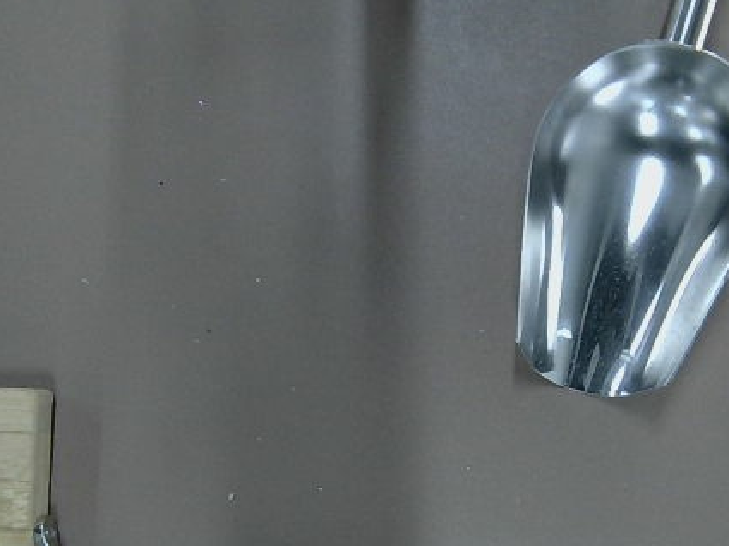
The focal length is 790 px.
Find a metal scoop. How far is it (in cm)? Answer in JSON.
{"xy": [650, 165], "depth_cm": 33.3}
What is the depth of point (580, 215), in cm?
33.7
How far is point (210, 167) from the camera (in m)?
0.383
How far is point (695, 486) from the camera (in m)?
0.357
